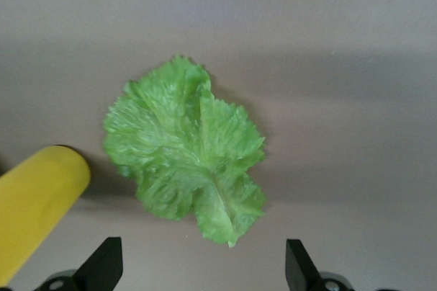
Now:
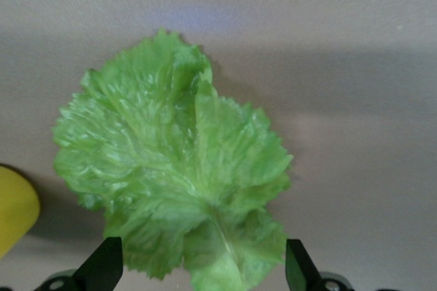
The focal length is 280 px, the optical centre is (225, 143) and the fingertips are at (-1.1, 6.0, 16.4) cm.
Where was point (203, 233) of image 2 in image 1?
[206, 192]
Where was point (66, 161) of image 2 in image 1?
[112, 142]
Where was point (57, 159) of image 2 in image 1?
[105, 141]
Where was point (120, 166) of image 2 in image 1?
[149, 145]
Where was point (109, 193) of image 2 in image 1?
[139, 165]
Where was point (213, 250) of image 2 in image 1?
[212, 204]
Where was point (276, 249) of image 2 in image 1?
[256, 204]
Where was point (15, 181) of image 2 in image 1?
[76, 156]
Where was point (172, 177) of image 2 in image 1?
[184, 153]
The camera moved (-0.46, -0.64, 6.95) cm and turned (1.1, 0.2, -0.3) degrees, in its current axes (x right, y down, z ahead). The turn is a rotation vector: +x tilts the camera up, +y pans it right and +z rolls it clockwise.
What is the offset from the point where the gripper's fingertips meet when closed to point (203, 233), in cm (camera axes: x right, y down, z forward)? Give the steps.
Match in image 1: (206, 192)
Lens distortion: small
Without the rotation = (206, 192) rotated by (-1.1, -0.2, 0.3) degrees = (205, 197)
Disparity in y = 197 - 233 = -36 px
Pixels from centre = 197 - 143 = 54 px
Depth = (focal length * move down - pixels from centre * move ahead) / disparity = (280 * (-0.64) - 54 * 6.95) / (-36) = (-179.2 - 375.3) / (-36) = -554.5 / (-36) = 15.4 cm
Right of the camera = (x - centre x) * depth / focal length = (203 - 225) * 15.4 / 280 = -1.2 cm
Down from the camera = (y - centre y) * depth / focal length = (233 - 143) * 15.4 / 280 = 5.0 cm
Offset = (right, down, depth) - fingertips = (-1.2, 5.0, 15.4) - (-1.1, 6.0, 16.4) = (-0.1, -1.0, -1.0) cm
Between the fingers? maybe
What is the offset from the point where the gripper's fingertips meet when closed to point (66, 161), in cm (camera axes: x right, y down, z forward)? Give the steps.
Match in image 1: (112, 142)
Lens distortion: small
Without the rotation = (112, 142) rotated by (-1.1, -0.2, 0.3) degrees = (111, 147)
Disparity in x = 111 - 66 = 45 px
Pixels from centre = 111 - 225 = -114 px
Depth = (focal length * move right - pixels from centre * move ahead) / disparity = (280 * (-0.46) - (-114) * 6.95) / 45 = (-128.8 - (-792.3)) / 45 = 663.5 / 45 = 14.7 cm
Right of the camera = (x - centre x) * depth / focal length = (66 - 225) * 14.7 / 280 = -8.3 cm
Down from the camera = (y - centre y) * depth / focal length = (161 - 143) * 14.7 / 280 = 0.9 cm
Offset = (right, down, depth) - fingertips = (-8.3, 0.9, 14.7) - (-1.1, 6.0, 16.4) = (-7.2, -5.1, -1.7) cm
Between the fingers? no
